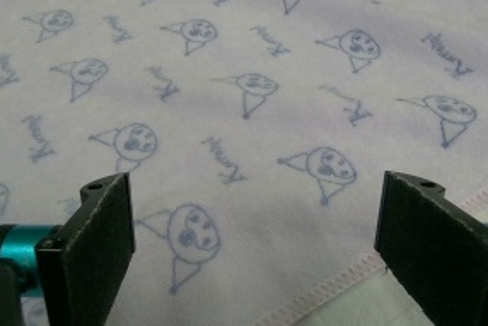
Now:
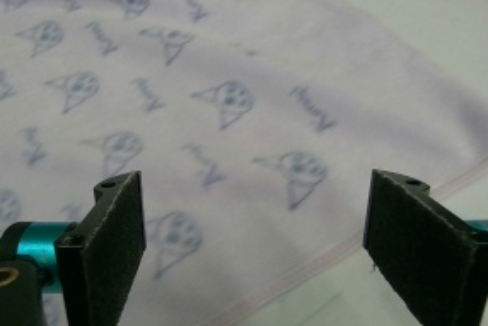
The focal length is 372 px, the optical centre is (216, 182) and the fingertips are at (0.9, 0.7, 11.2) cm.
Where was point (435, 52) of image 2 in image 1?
out of view
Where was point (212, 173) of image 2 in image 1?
[358, 110]
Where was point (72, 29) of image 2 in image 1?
out of view
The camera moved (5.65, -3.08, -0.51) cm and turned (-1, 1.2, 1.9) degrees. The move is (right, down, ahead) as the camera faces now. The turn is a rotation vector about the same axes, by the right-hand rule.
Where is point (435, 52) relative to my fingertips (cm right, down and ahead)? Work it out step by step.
In image 1: out of view, so can't triangulate
Depth by eye ≈ 20.4 cm
Right of the camera ≈ 12.2 cm
Down from the camera ≈ -7.2 cm
Offset = (right, down, depth) - fingertips = (12.2, -7.2, 20.4) - (0.9, 0.7, 11.2) = (11.3, -7.9, 9.2) cm
Is that point where the fingertips would close? no
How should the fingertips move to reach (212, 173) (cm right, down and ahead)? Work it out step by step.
In image 1: (358, 110)
Lens distortion: small
Corrected for the turn = (358, 110) rotated by (1, -1.2, -1.9) degrees = (347, 99)
Shift in x = 347 - 212 = 135 px
Pixels from centre = 347 - 216 = 131 px
Depth = (focal length × move right - pixels from centre × move ahead) / shift = (372 × 5.65 - 131 × (-0.51)) / 135 = (2101.8 - (-66.81)) / 135 = 2168.61 / 135 = 16.1 cm
Right of the camera = (x - centre x) × depth / focal length = (212 - 216) × 16.1 / 372 = -0.2 cm
Down from the camera = (y - centre y) × depth / focal length = (173 - 182) × 16.1 / 372 = -0.4 cm
Offset = (right, down, depth) - fingertips = (-0.2, -0.4, 16.1) - (0.9, 0.7, 11.2) = (-1.1, -1.1, 4.9) cm
Is that point where the fingertips would close? no
